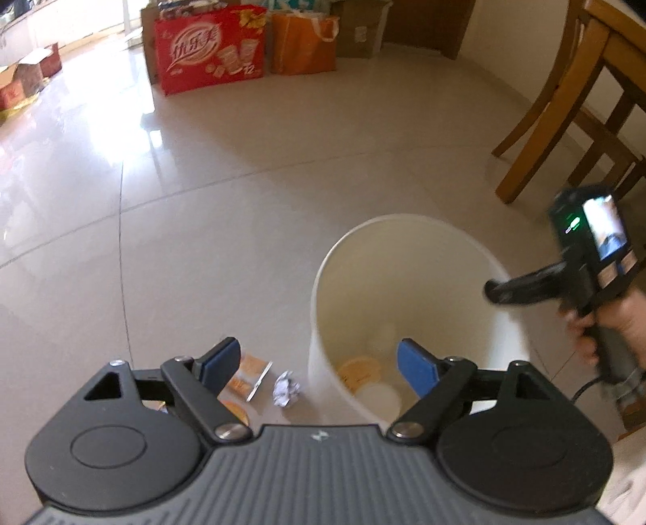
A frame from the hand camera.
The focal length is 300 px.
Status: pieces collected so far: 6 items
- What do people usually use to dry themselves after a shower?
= A towel
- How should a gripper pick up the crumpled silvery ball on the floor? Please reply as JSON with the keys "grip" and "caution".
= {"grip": "pinch it gently from both sides", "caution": "avoid squeezing hard, as it may flatten or slip away"}
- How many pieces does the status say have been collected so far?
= The status says 6 items have been collected.
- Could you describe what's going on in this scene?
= A gripper is positioned over a pale, round bin standing on a shiny tiled floor, with small bits of litter lying beside it. On the right, a hand holds a dark handheld device with a lit screen near a wooden chair. Bags and boxes stand in the background.
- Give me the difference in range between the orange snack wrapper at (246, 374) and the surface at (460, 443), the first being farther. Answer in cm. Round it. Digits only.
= 40
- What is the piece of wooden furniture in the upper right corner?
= It looks like a wooden chair.
